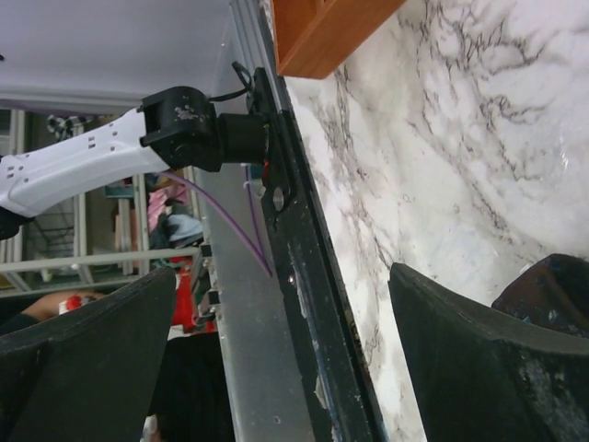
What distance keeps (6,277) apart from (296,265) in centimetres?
205.8

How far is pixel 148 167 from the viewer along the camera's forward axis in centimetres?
41.8

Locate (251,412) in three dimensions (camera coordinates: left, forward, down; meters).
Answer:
(0.083, 0.657, 0.348)

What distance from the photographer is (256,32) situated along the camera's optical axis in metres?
0.51

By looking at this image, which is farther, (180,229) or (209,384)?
(180,229)

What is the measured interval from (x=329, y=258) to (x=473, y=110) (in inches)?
8.28

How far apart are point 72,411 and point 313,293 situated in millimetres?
332

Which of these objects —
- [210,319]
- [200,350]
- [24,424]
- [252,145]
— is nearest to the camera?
[24,424]

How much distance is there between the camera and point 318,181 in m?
0.37

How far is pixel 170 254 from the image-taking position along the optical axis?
2006mm

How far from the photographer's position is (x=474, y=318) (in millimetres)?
85

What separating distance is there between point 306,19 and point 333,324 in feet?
0.97

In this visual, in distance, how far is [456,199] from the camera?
21.7 cm

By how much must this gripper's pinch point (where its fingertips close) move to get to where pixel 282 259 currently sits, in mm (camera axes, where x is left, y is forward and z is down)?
(12, 318, 27)

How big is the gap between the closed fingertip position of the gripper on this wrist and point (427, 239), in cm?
13.1

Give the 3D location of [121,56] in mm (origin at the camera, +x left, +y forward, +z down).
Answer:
(315, 640, -297)

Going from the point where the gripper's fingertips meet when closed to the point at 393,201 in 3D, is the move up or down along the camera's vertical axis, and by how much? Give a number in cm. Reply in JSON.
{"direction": "up", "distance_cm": 3.6}

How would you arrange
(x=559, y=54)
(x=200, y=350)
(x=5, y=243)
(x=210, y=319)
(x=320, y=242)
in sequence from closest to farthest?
(x=559, y=54), (x=320, y=242), (x=210, y=319), (x=200, y=350), (x=5, y=243)

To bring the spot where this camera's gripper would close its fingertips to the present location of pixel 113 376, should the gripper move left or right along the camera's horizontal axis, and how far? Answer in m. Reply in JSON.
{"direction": "left", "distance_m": 0.043}

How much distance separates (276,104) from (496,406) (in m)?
0.44

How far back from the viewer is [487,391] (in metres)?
0.07

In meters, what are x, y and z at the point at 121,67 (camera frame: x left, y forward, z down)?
(0.324, 0.662, -0.287)

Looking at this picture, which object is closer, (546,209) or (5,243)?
(546,209)

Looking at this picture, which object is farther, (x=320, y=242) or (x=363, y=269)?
(x=320, y=242)

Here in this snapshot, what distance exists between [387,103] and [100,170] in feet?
1.07

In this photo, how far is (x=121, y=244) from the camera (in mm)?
2006

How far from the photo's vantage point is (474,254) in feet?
0.68
